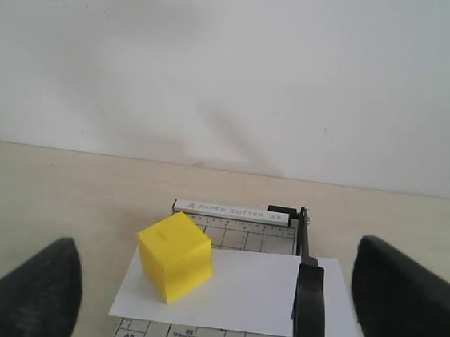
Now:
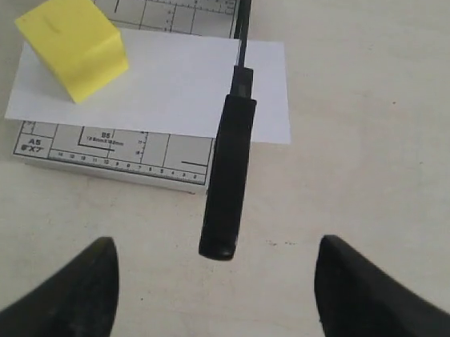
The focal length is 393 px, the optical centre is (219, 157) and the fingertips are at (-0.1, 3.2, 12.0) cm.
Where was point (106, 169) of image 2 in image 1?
out of view
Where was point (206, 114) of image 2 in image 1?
[276, 313]
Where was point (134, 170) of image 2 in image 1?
out of view
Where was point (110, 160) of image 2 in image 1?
out of view
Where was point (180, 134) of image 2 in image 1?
[255, 333]
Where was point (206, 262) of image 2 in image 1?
out of view
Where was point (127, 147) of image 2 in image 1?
out of view
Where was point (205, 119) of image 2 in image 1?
[275, 318]
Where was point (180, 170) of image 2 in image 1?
out of view
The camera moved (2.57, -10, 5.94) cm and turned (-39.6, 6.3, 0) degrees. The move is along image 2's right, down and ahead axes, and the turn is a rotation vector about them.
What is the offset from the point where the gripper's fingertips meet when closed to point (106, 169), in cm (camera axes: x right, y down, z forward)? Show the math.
Match in image 1: out of view, so can't triangulate
Depth by eye ~ 35.2 cm
Right of the camera = (x - centre x) * depth / focal length = (106 - 219) * 35.2 / 393 = -10.1 cm
Down from the camera = (y - centre y) * depth / focal length = (169 - 157) * 35.2 / 393 = 1.1 cm
From the fingertips = (right, down, depth) - fingertips = (-10.1, 1.1, 35.2) - (-0.1, 3.2, 12.0) = (-10.0, -2.1, 23.2) cm
Between the fingers? no
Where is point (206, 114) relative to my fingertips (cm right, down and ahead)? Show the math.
Match in image 1: (276, 313)
Lens distortion: small
Corrected for the turn = (276, 313) rotated by (39.6, -6.3, 0) degrees = (230, 29)
Parallax in y = 29 - 114 = -85 px
Pixels from centre = 29 - 157 = -128 px
Depth = (focal length * move down - pixels from centre * move ahead) / parallax = (393 * (-10) - (-128) * 5.94) / (-85) = (-3930 - (-760.32)) / (-85) = -3169.68 / (-85) = 37.3 cm
Right of the camera = (x - centre x) * depth / focal length = (206 - 219) * 37.3 / 393 = -1.2 cm
Down from the camera = (y - centre y) * depth / focal length = (114 - 157) * 37.3 / 393 = -4.1 cm
From the fingertips = (right, down, depth) - fingertips = (-1.2, -4.1, 37.3) - (-0.1, 3.2, 12.0) = (-1.1, -7.3, 25.3) cm
Between the fingers? no
